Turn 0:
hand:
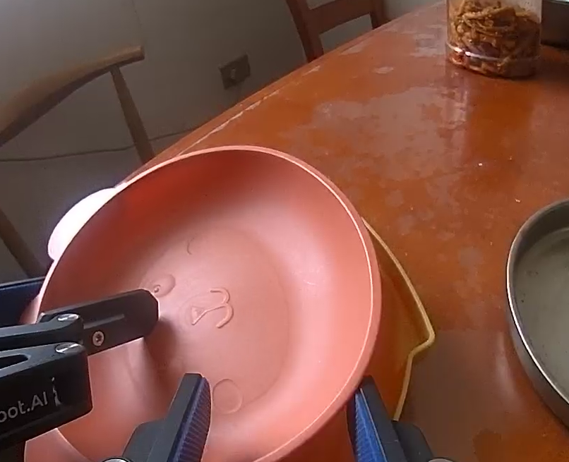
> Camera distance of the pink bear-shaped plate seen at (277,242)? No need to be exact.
~7 in.
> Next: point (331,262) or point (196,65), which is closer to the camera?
Point (331,262).
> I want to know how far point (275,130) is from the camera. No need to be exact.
~13 in.
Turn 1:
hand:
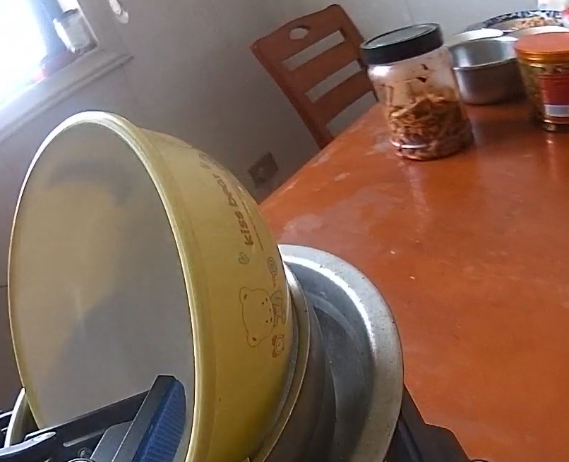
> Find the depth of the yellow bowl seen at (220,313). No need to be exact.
~3 in.
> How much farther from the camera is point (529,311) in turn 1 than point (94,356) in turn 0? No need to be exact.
4 in.
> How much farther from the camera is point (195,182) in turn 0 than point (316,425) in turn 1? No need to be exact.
4 in.
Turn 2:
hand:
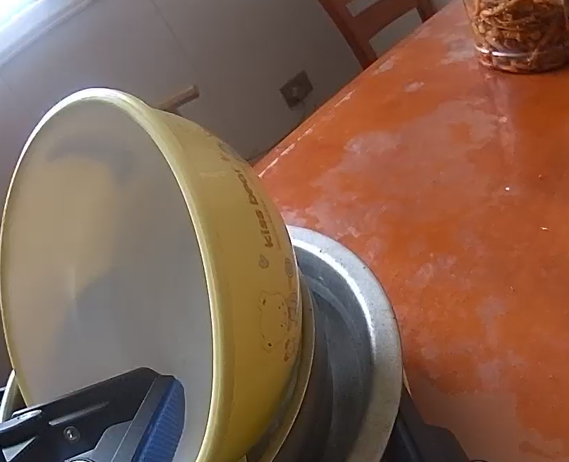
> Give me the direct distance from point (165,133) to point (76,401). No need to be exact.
~3 in.
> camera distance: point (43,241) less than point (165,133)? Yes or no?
No.
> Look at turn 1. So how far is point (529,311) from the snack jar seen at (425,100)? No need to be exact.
~10 in.
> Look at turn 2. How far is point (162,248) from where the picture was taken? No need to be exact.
~6 in.
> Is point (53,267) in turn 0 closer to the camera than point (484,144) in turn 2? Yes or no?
Yes.
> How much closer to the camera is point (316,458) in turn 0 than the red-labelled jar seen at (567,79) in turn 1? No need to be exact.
10 in.
